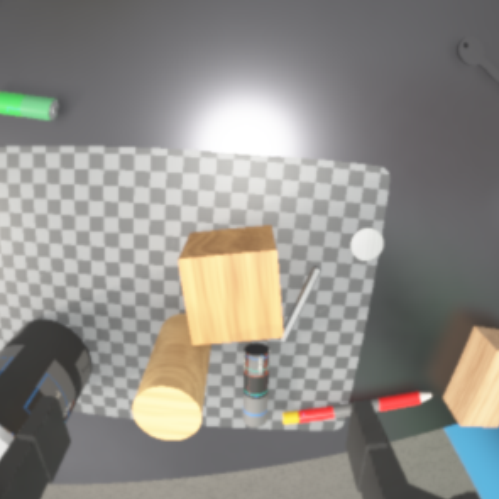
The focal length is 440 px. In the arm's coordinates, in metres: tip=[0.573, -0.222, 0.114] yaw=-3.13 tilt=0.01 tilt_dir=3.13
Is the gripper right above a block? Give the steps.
Block: pixel (232, 285)
Going straight down, the gripper lands at: (220, 288)
Gap right in the image ≈ 0.007 m
Gap up in the image ≈ 0.002 m
Image right, in the arm's axes = (cos(yaw), sin(yaw)) = (cos(-3.13), sin(-3.13)) = (-1.000, -0.012)
Image up, in the arm's axes = (-sin(yaw), cos(yaw)) = (0.012, -1.000)
Move = gap right × image right + gap up × image up = 0.007 × (-1.000, -0.012) + 0.002 × (0.012, -1.000) = (-0.007, -0.002) m
New position = tip + move = (0.573, -0.222) + (-0.007, -0.002) = (0.566, -0.224) m
Distance to move = √((-0.007)² + (-0.002)²) = 0.007 m
Lined up (within 0.02 m)? 0.007 < 0.02, so yes
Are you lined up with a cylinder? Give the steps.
Cylinder: pixel (173, 383)
Going straight down, the gripper lands at: (220, 288)
Gap right in the image ≈ -0.025 m
Gap up in the image ≈ -0.042 m
Image right, in the arm's axes = (cos(yaw), sin(yaw)) = (cos(-3.13), sin(-3.13)) = (-1.000, -0.012)
Image up, in the arm's axes = (-sin(yaw), cos(yaw)) = (0.012, -1.000)
Move = gap right × image right + gap up × image up = -0.025 × (-1.000, -0.012) + (-0.042) × (0.012, -1.000) = (0.024, 0.042) m
New position = tip + move = (0.573, -0.222) + (0.024, 0.042) = (0.597, -0.180) m
Distance to move = √(0.024² + 0.042²) = 0.048 m
Lined up (within 0.02 m)? 0.048 ≥ 0.02, so no
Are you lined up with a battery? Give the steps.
Battery: pixel (256, 384)
Going straight down, the gripper lands at: (220, 288)
Gap right in the image ≈ 0.020 m
Gap up in the image ≈ -0.088 m
Image right, in the arm's axes = (cos(yaw), sin(yaw)) = (cos(-3.13), sin(-3.13)) = (-1.000, -0.012)
Image up, in the arm's axes = (-sin(yaw), cos(yaw)) = (0.012, -1.000)
Move = gap right × image right + gap up × image up = 0.020 × (-1.000, -0.012) + (-0.088) × (0.012, -1.000) = (-0.021, 0.088) m
New position = tip + move = (0.573, -0.222) + (-0.021, 0.088) = (0.552, -0.134) m
Distance to move = √((-0.021)² + 0.088²) = 0.090 m
Lined up (within 0.02 m)? 0.090 ≥ 0.02, so no
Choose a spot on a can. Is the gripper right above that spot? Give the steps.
Can: pixel (14, 393)
Going straight down, the gripper lands at: (220, 288)
Gap right in the image ≈ -0.120 m
Gap up in the image ≈ -0.050 m
Image right, in the arm's axes = (cos(yaw), sin(yaw)) = (cos(-3.13), sin(-3.13)) = (-1.000, -0.012)
Image up, in the arm's axes = (-sin(yaw), cos(yaw)) = (0.012, -1.000)
Move = gap right × image right + gap up × image up = -0.120 × (-1.000, -0.012) + (-0.050) × (0.012, -1.000) = (0.119, 0.051) m
New position = tip + move = (0.573, -0.222) + (0.119, 0.051) = (0.692, -0.171) m
Distance to move = √(0.119² + 0.051²) = 0.129 m
Lined up (within 0.02 m)? 0.129 ≥ 0.02, so no
